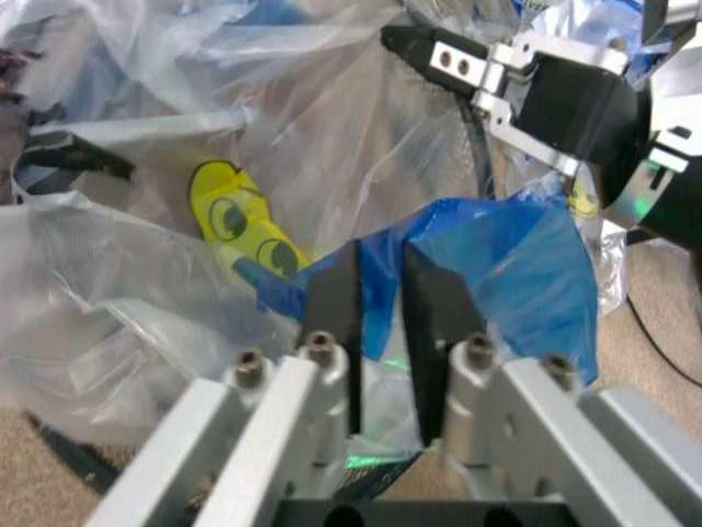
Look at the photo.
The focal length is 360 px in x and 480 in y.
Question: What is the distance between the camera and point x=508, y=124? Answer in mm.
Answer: 169 mm.

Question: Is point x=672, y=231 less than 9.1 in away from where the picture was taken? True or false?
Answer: true

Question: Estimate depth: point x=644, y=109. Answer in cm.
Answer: It's about 15.0 cm away.

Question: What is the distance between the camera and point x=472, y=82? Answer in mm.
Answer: Roughly 182 mm from the viewpoint.

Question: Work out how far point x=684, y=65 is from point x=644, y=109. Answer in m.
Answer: Roughly 0.017 m.

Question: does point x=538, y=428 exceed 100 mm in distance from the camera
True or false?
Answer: false

